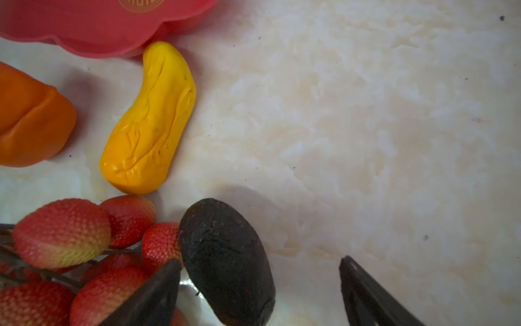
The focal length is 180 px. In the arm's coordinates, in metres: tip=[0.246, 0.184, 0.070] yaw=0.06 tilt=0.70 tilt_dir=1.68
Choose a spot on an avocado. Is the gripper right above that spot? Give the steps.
Avocado: pixel (225, 259)
Where the gripper would land: (257, 258)
Error right in the picture ≈ -0.019 m
Error up in the picture ≈ 0.001 m
Picture right, in the arm's axes = (cos(yaw), sin(yaw)) = (cos(0.06), sin(0.06)) = (0.998, 0.060)
Picture up, in the arm's axes = (-sin(yaw), cos(yaw)) = (-0.060, 0.998)
Move = error right × picture right + error up × picture up = -0.019 × (0.998, 0.060) + 0.001 × (-0.060, 0.998) = (-0.019, 0.000) m
Target = tip + move = (0.246, 0.184) + (-0.019, 0.000) = (0.227, 0.184) m
Length of the move = √((-0.019)² + 0.000²) = 0.019 m
Lined up (within 0.02 m)? 0.019 < 0.02, so yes
